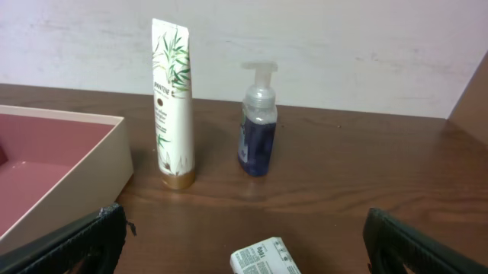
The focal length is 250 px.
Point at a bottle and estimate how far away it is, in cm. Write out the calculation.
Location: (260, 113)
Endpoints: (242, 118), (276, 119)
Size in the image = sqrt((276 - 242)**2 + (119 - 118)**2) = 34 px
True size ~ 4.9 cm
Distance from the camera = focal length * true size / size in the image = 250 * 4.9 / 34 = 36.0 cm
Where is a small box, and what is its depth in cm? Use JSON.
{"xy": [78, 178], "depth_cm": 23.3}
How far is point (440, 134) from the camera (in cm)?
56.1
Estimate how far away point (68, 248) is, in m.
0.068
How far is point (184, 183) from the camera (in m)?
0.341
